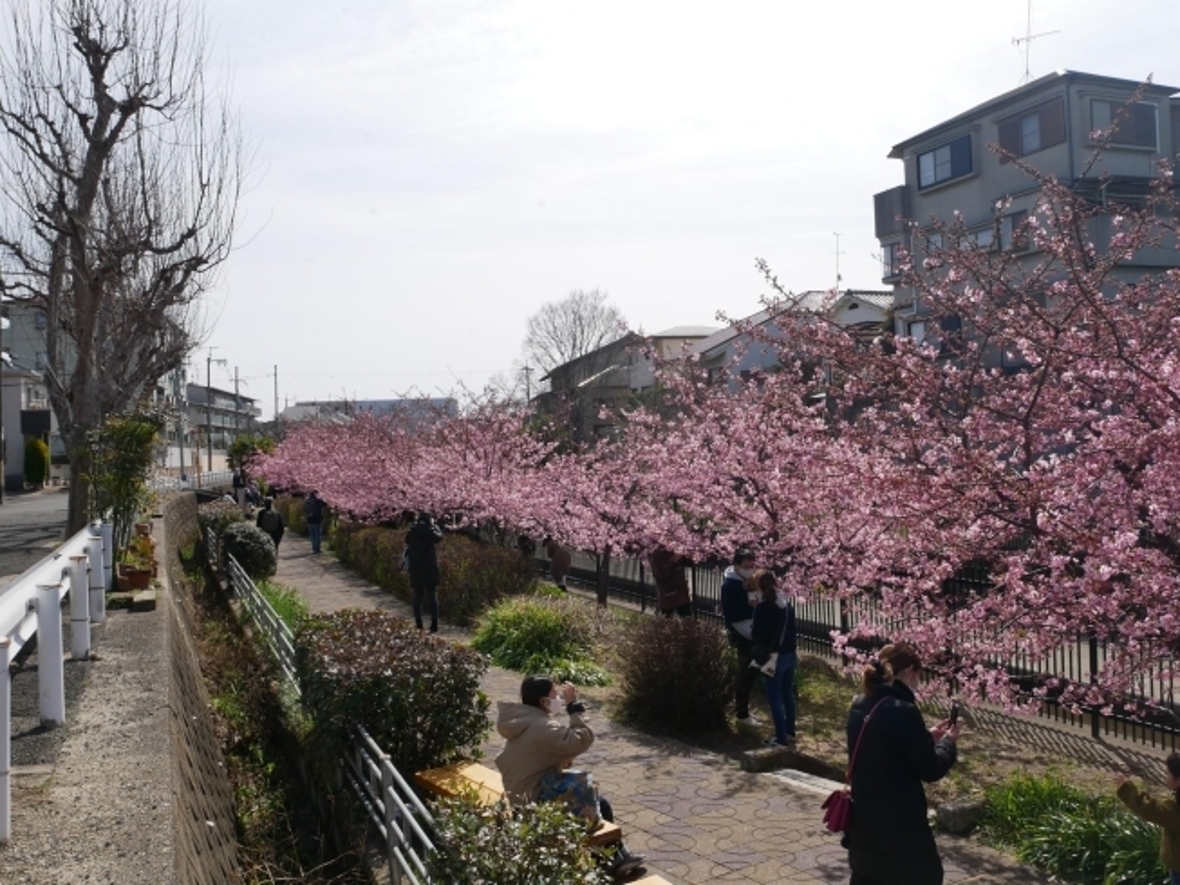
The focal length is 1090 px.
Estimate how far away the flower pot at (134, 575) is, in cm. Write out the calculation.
Edge pixels: (116, 576), (151, 576)
Physical span ≈ 35.4 cm
Span in pixels = 151 − 116 = 35 px
Distance from the camera = focal length × physical span / span in pixels = 1090 × 35.4 / 35 = 1102.5 cm
